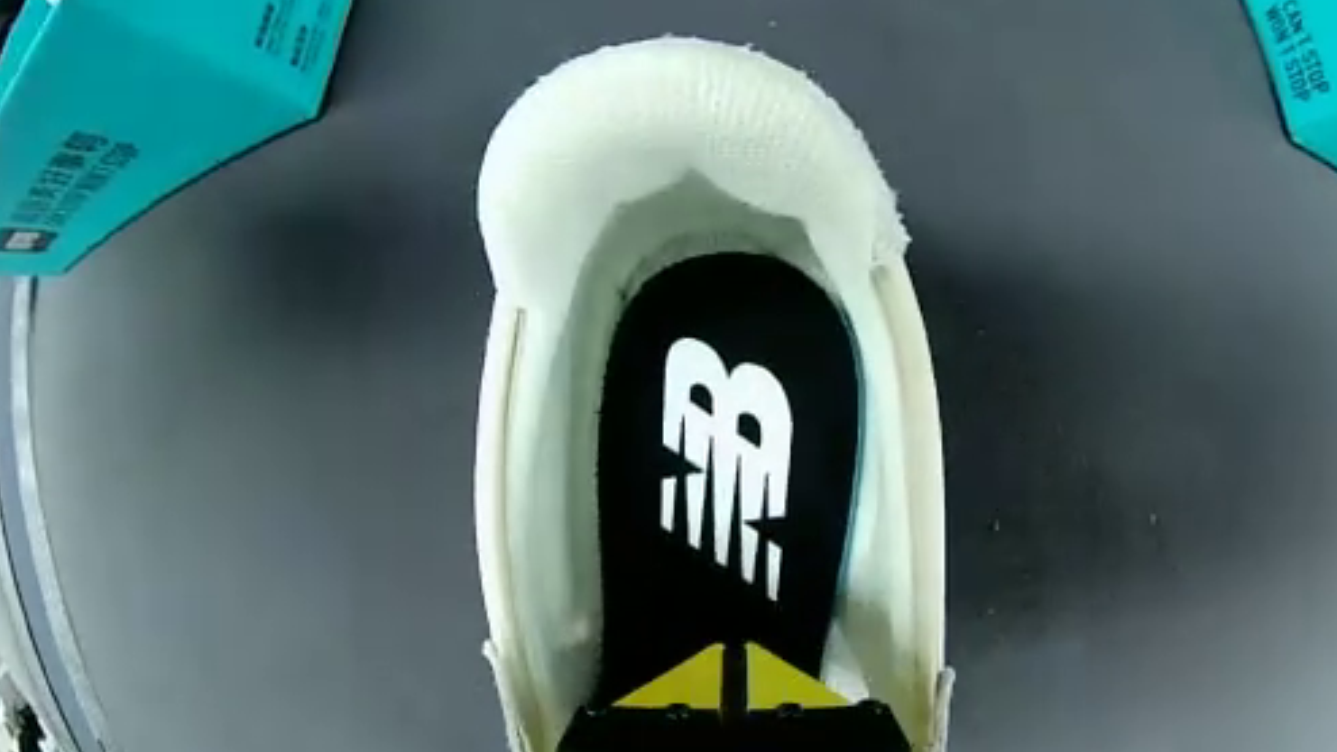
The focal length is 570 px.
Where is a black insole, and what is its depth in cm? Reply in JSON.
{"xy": [729, 409], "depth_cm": 12.2}
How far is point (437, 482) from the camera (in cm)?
17.1
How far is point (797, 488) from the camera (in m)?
0.123
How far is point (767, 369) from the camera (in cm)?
11.9
